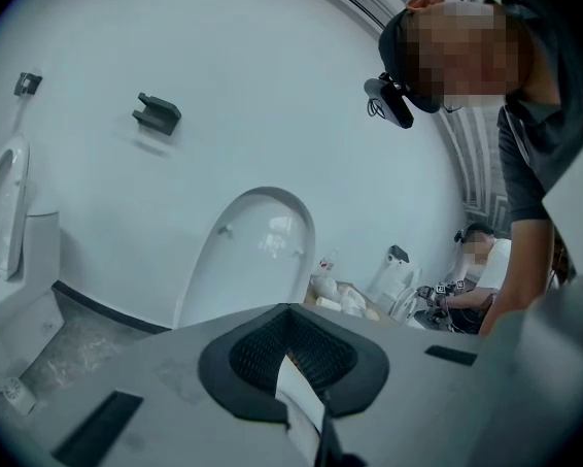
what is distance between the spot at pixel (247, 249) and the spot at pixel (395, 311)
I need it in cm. 109.9 cm.
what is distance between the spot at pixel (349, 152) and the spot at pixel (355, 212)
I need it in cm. 36.2 cm.
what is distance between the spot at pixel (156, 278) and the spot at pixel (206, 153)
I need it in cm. 60.7 cm.
